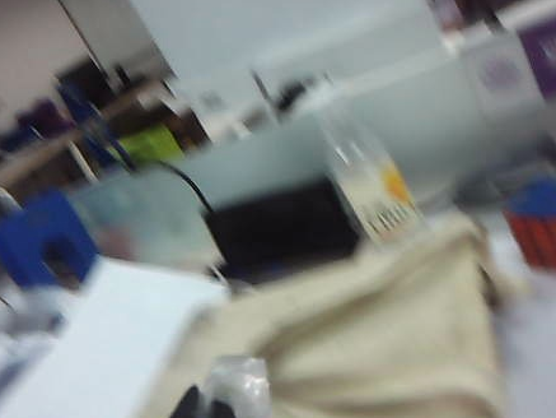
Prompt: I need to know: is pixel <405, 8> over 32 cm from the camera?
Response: yep

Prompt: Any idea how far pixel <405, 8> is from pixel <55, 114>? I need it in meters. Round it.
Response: 4.63 m

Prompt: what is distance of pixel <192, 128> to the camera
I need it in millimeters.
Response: Depth: 1240 mm.

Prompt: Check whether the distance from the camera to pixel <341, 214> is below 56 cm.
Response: nope

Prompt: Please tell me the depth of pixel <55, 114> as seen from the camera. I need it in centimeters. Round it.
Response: Approximately 484 cm.

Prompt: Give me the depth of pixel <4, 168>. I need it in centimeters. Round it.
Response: The depth is 423 cm.

